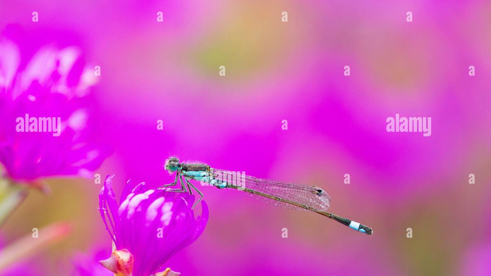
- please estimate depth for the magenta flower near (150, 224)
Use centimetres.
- 8.6 cm
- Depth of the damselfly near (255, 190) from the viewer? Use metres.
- 0.104 m
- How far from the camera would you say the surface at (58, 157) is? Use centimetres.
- 9.0 cm
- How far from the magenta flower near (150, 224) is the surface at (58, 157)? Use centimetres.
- 1.6 cm
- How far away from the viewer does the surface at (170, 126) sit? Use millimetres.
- 104 mm
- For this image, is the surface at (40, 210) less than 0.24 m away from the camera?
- Yes
